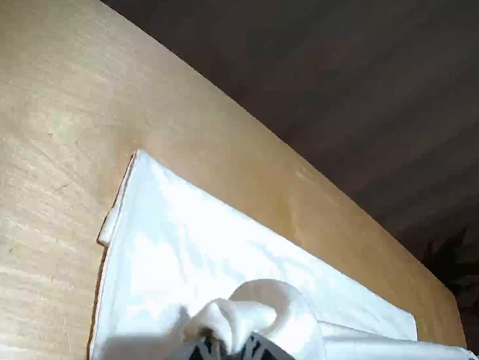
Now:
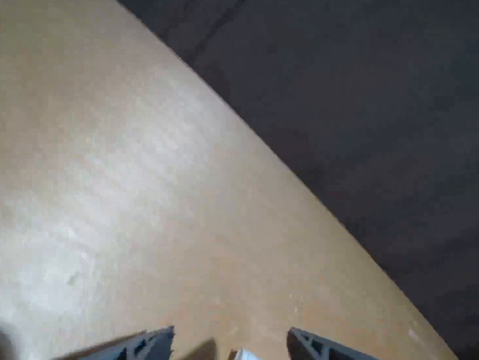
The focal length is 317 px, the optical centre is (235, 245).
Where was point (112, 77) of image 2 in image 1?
[35, 4]
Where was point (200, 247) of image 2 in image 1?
[106, 94]
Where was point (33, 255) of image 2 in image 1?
[6, 94]
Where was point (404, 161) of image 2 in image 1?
[312, 60]
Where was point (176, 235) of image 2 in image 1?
[89, 87]
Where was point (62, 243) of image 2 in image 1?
[20, 88]
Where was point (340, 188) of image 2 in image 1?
[262, 96]
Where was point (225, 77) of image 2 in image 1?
[137, 8]
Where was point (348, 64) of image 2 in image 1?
out of view
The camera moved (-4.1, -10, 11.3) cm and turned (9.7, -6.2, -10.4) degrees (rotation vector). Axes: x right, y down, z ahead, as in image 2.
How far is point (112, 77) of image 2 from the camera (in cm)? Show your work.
Same point in image 1: (35, 4)
Lens distortion: too large to triangulate
Estimated depth ≈ 17.9 cm
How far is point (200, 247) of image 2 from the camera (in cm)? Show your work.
Same point in image 1: (106, 94)
Lens distortion: too large to triangulate
Estimated depth ≈ 17.7 cm
